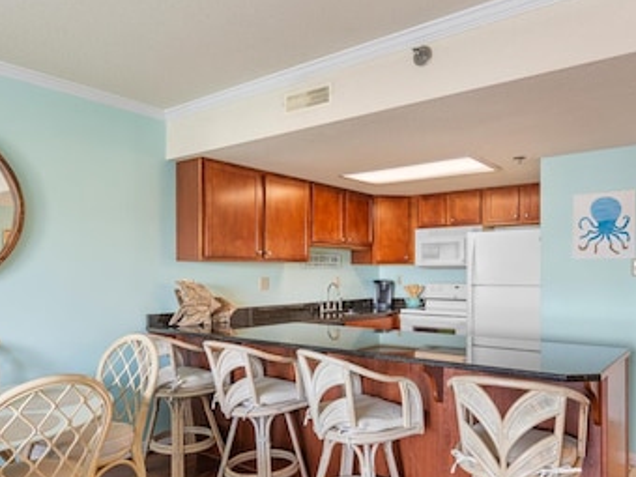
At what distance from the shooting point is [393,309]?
5539mm

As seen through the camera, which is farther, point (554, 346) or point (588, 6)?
point (554, 346)

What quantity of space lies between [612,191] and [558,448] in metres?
2.24

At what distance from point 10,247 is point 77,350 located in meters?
0.76

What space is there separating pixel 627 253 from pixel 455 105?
1.71m

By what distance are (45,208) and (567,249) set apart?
3.46m

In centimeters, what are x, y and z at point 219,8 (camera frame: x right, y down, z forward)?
(-42, -101, 224)

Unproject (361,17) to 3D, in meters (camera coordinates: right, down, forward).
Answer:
(0.21, -1.00, 2.26)

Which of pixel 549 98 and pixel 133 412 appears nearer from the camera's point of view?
pixel 549 98

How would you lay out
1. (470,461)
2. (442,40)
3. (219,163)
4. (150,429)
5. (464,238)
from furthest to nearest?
(464,238) > (219,163) > (150,429) > (442,40) > (470,461)

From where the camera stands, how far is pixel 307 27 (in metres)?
2.37

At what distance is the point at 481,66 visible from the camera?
217 cm

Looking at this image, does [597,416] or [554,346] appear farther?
[554,346]

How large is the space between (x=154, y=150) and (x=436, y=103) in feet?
7.23

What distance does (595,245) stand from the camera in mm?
3246

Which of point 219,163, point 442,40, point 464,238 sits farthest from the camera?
point 464,238

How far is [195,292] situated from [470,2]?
2623 millimetres

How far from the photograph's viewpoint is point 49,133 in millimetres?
3147

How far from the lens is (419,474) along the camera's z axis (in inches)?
93.1

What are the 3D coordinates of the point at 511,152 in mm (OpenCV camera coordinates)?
(1357, -589, 3336)

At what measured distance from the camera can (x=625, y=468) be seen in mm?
2270

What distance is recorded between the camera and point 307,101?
9.31ft

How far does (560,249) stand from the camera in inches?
134
